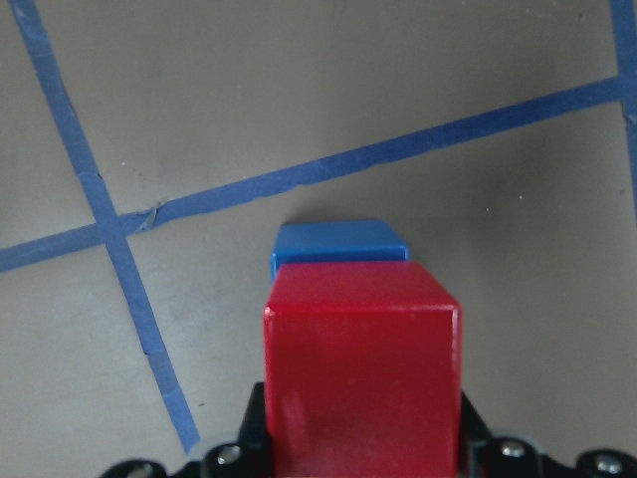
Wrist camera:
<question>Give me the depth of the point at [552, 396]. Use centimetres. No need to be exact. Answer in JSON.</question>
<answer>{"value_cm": 23}</answer>
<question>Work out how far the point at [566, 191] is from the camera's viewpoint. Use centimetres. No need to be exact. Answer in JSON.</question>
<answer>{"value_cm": 21}</answer>
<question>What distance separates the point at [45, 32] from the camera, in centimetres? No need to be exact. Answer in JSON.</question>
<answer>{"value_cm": 19}</answer>
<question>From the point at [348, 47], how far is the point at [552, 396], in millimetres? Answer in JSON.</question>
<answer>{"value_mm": 193}</answer>
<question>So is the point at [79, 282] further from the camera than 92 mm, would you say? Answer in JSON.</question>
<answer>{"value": true}</answer>
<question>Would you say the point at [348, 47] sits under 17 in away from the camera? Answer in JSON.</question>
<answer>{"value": true}</answer>
